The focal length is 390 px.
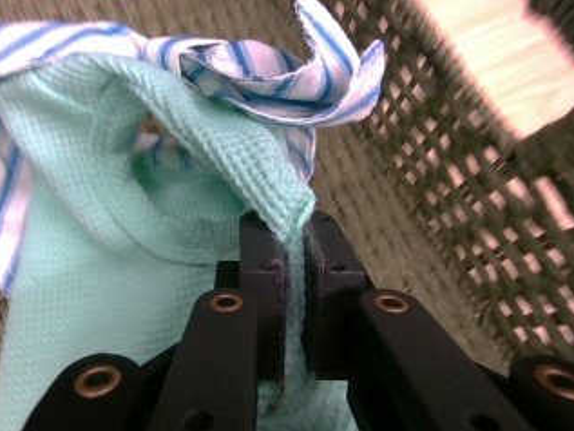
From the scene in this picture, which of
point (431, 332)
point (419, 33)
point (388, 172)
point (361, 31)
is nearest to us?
point (431, 332)

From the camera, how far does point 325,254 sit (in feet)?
0.28

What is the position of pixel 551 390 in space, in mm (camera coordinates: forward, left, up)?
(56, -36, -24)

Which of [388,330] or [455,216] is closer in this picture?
[388,330]

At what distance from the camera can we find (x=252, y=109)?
0.10m

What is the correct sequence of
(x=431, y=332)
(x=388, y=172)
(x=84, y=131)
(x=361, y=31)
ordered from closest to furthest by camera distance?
1. (x=431, y=332)
2. (x=84, y=131)
3. (x=361, y=31)
4. (x=388, y=172)

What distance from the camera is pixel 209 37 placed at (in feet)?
0.67

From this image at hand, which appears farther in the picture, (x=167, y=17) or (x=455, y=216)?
(x=167, y=17)

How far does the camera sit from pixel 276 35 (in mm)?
211

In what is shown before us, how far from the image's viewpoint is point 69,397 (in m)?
0.05

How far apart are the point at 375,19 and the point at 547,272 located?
4.52 inches

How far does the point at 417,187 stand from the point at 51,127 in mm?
152

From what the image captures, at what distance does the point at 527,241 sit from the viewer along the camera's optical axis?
0.479ft

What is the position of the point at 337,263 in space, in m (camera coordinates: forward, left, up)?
(0.081, -0.010, -0.010)

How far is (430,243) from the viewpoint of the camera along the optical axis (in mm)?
193

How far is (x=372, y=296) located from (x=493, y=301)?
0.13 metres

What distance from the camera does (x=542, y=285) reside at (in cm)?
15.0

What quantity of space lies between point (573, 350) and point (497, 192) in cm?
6.4

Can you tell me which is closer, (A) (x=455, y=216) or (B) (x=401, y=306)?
(B) (x=401, y=306)

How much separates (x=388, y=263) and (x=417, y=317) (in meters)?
0.12

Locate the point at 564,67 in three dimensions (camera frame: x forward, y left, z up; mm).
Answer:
(251, -165, 89)

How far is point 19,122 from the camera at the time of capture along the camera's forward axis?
110 millimetres

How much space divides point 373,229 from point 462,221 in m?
0.04
